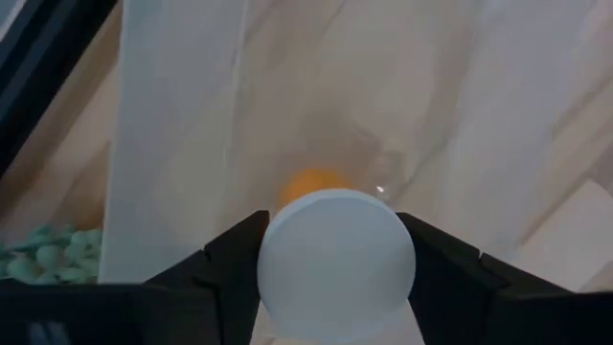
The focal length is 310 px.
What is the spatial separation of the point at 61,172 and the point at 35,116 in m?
0.032

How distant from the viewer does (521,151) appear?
6.37 inches

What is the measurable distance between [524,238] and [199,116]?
0.187m

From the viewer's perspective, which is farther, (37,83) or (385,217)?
(37,83)

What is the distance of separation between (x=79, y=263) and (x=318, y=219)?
15.8 centimetres

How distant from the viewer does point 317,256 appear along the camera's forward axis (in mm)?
78

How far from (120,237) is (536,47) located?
0.243 metres

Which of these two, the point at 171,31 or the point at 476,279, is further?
the point at 171,31

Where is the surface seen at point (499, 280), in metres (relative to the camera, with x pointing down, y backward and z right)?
(0.021, -0.062, 0.038)

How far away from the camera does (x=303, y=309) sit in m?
0.079

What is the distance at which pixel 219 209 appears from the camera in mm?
170

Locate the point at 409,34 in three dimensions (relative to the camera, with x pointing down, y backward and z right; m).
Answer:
(-0.071, -0.156, 0.051)

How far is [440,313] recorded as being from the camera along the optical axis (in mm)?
76

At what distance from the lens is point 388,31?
156 mm

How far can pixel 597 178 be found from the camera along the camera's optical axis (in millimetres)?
163

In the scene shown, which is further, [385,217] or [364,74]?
[364,74]

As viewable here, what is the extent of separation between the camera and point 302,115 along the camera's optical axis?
163mm

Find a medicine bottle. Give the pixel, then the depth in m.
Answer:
(335,264), 0.078 m
